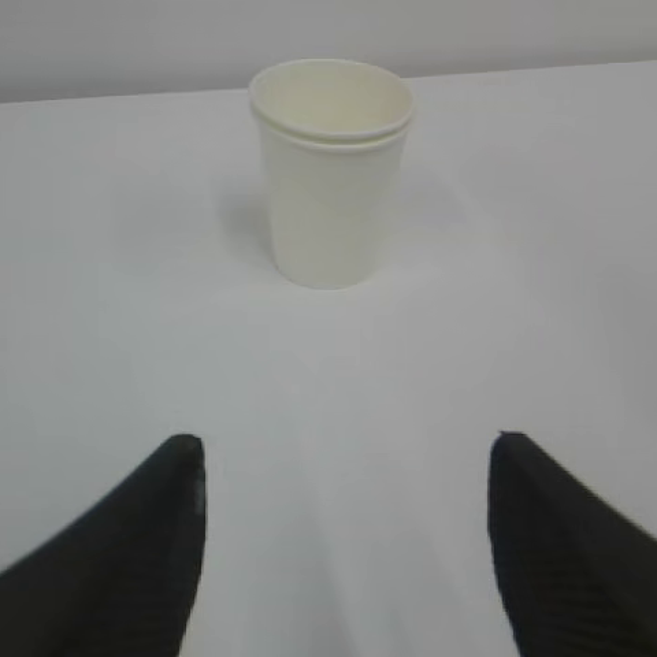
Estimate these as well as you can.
Query: What does the paper cup at pixel (333,179) measure lengthwise? A rough figure will do. Reply in plain English.
Result: Roughly 11 cm.
Query: will need to grip the paper cup at pixel (333,179), how wide is it
A rough figure will do. Reply in plain English.
Result: roughly 6 cm
Query: Depth of the paper cup at pixel (333,179) from the viewer? A rough figure will do. Reply in plain English.
Result: I'd say 28 cm.
